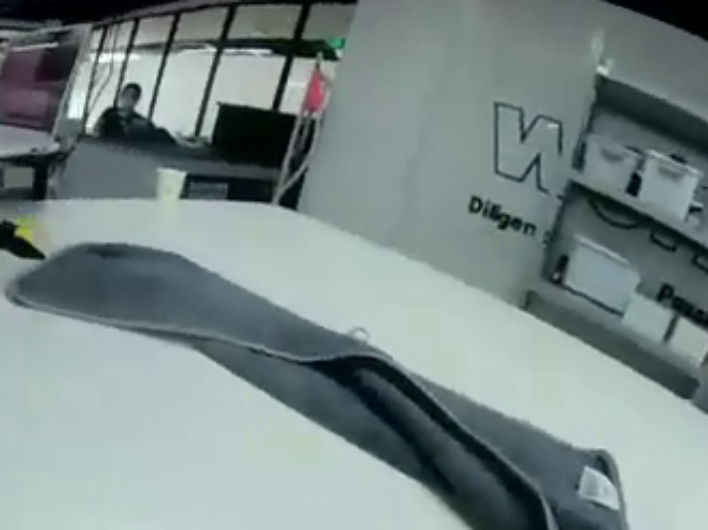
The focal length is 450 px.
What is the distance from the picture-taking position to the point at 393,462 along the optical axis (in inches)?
13.45

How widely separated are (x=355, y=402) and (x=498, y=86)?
2755 millimetres

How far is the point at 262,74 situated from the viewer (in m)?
4.104

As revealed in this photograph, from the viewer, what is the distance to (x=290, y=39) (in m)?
3.920

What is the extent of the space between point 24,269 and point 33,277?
0.060m

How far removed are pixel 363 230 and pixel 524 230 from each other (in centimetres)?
105.9

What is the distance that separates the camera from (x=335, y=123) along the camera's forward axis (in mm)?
3048

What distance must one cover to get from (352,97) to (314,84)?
0.275 meters

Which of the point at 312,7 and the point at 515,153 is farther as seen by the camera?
the point at 312,7

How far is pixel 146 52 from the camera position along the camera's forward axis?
4.968m

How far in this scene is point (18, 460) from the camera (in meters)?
0.209

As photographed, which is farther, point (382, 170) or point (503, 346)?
point (382, 170)

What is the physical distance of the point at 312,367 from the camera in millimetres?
434

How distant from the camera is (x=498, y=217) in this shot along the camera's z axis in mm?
2721

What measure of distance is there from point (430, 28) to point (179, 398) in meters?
3.018

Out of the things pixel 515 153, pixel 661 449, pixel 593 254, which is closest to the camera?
pixel 661 449

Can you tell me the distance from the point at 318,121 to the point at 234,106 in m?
1.560

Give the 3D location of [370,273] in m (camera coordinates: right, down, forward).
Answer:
(0.033, 0.017, 0.932)

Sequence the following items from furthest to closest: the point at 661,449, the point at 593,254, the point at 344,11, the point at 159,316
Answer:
the point at 344,11 → the point at 593,254 → the point at 661,449 → the point at 159,316

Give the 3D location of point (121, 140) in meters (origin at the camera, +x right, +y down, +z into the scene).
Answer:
(-1.477, -0.877, 2.627)

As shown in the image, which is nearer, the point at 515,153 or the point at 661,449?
the point at 661,449

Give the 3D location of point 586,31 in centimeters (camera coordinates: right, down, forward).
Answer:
(146.9, -154.5, 233.6)

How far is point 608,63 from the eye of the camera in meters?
1.865
